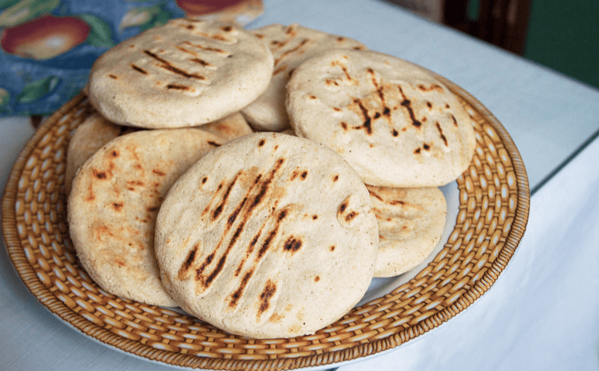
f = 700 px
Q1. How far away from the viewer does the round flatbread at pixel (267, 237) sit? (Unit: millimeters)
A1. 358 millimeters

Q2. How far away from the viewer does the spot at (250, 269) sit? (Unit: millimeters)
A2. 354 millimeters

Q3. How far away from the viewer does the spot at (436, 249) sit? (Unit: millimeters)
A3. 398 millimeters

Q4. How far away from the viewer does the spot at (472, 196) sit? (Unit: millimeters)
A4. 422 millimeters

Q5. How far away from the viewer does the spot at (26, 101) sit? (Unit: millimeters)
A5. 530 millimeters

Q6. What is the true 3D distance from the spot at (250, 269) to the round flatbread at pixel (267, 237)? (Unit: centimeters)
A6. 1.8 centimeters

